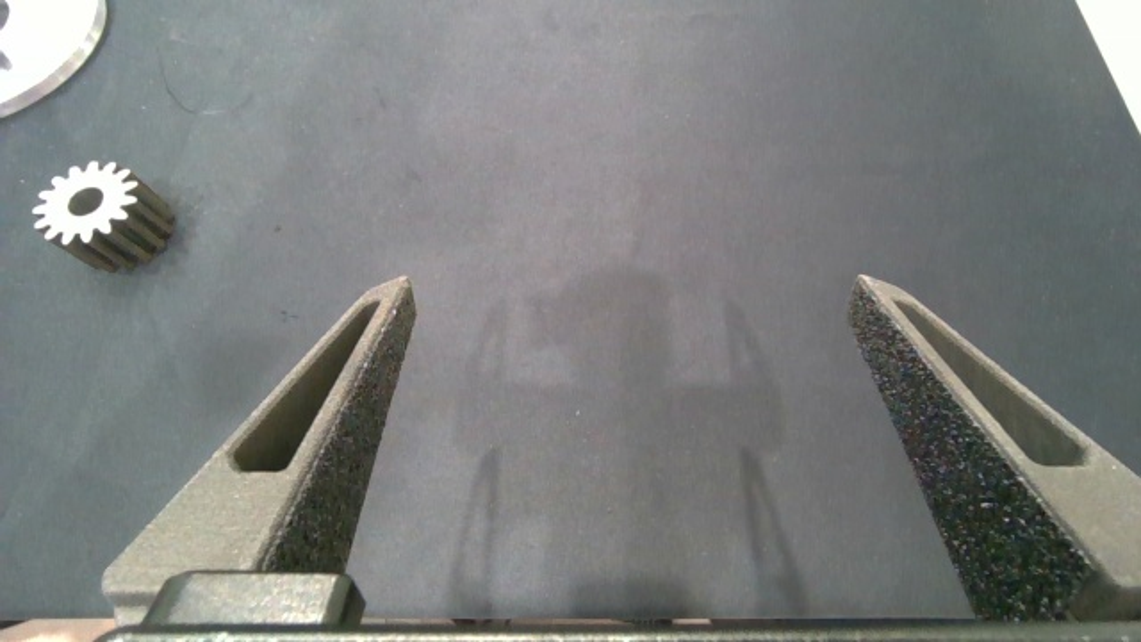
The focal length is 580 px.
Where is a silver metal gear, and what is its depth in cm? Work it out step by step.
Location: (104, 214)
Edges: (72, 252), (137, 179)
Span in pixels = sqrt((137 - 72)**2 + (252 - 179)**2) = 98 px
True span ~ 4.0 cm
Depth = focal length * true span / span in pixels = 580 * 4.0 / 98 = 23.7 cm
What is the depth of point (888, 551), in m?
0.211
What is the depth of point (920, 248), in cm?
26.0
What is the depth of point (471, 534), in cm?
21.5
